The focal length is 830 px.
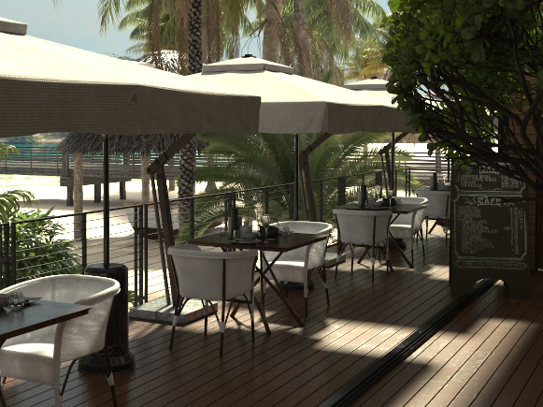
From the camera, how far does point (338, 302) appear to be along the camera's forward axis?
8.19 m

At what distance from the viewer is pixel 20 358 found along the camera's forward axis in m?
4.58

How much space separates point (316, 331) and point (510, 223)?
2.73 meters

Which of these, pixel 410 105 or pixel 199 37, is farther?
pixel 199 37

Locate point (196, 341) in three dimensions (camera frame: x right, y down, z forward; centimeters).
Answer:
(-60, 109, 664)

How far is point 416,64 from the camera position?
172 cm

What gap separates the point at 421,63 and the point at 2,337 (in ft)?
9.32

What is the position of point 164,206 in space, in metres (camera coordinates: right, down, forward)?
(-0.97, 0.02, 7.50)

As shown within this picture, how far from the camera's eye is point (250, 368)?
5941mm

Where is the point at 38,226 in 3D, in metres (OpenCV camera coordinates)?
(-3.87, 0.39, 13.68)

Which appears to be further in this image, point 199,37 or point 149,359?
point 199,37

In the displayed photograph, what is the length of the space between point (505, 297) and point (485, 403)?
3.47 metres

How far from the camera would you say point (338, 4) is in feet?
60.9

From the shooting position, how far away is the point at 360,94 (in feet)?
23.5

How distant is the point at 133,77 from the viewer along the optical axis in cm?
375

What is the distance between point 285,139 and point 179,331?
31.7 feet

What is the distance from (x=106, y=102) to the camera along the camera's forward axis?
3340 mm

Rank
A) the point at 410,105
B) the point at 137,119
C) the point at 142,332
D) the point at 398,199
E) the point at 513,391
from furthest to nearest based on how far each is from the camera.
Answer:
the point at 398,199, the point at 142,332, the point at 513,391, the point at 137,119, the point at 410,105

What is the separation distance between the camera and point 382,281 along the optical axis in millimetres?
9364

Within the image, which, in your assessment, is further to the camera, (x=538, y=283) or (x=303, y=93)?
(x=538, y=283)

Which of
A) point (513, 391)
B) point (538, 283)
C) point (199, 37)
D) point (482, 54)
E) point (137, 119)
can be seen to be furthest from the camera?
point (199, 37)

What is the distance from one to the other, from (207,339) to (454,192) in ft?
11.1

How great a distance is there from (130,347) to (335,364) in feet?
5.22
